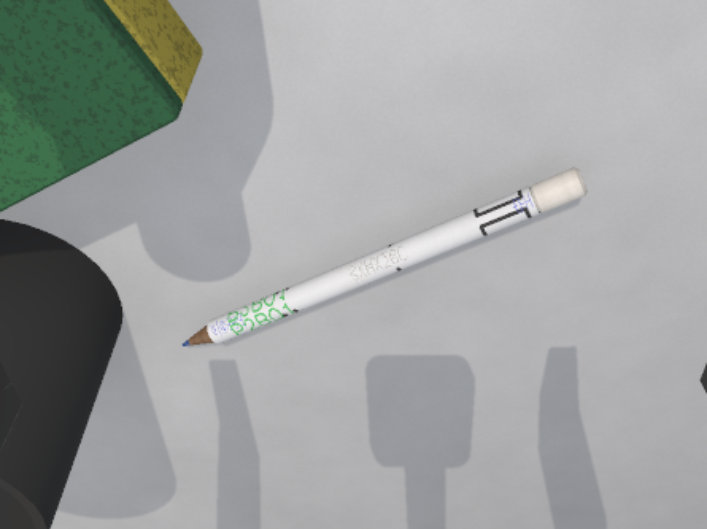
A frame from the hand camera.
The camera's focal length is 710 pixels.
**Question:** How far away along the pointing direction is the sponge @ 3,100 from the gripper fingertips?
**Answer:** 7.7 centimeters

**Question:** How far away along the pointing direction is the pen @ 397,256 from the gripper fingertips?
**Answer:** 10.5 centimeters

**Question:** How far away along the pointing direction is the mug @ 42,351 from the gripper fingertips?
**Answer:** 7.3 centimeters

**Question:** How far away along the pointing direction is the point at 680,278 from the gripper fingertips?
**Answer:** 11.2 centimeters

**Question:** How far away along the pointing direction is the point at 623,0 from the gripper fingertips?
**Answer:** 10.8 centimeters

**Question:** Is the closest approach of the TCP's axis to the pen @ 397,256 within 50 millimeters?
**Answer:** nope

